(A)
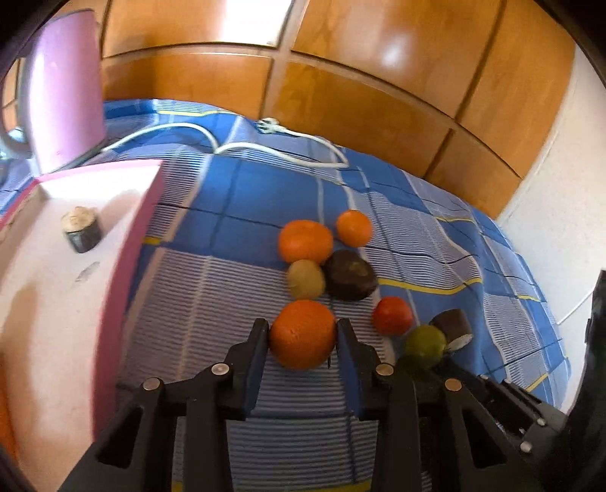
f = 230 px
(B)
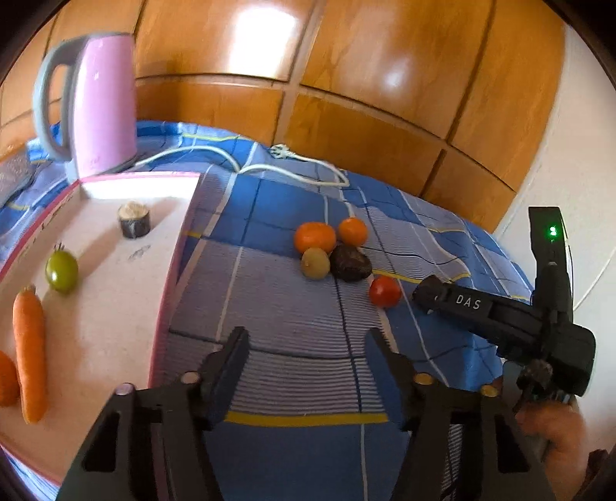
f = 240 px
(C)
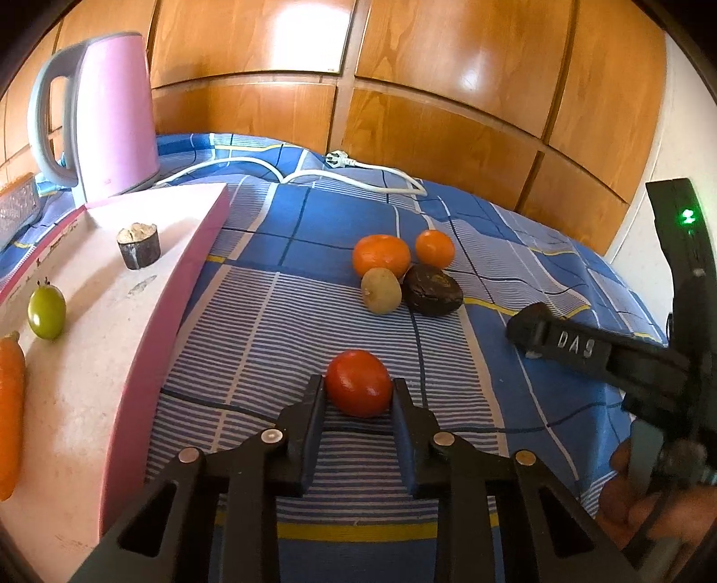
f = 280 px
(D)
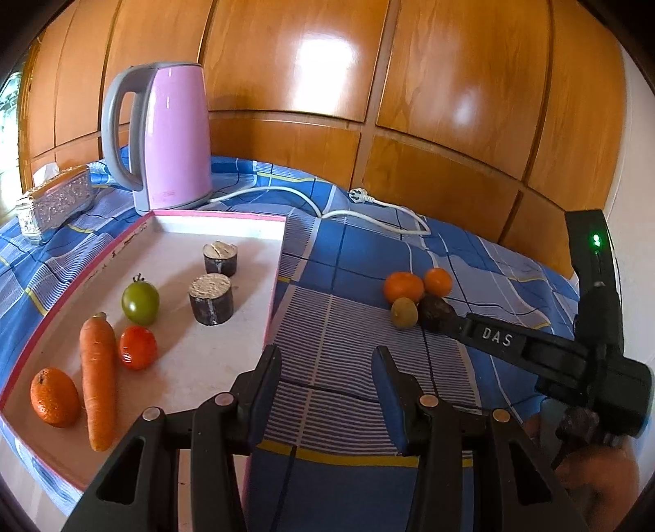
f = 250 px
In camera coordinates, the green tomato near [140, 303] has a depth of 15.0 cm.
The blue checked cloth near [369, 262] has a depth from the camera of 30.9 cm.
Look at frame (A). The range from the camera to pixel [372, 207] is 28.7 cm.
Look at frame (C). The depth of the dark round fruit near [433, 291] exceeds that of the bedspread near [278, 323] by 2.5 cm.
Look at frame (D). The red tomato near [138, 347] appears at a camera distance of 12.6 cm.
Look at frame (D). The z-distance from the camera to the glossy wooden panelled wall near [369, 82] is 36.6 cm.
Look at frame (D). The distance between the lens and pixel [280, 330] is 19.5 cm.
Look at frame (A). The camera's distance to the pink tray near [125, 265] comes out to 11.2 cm.
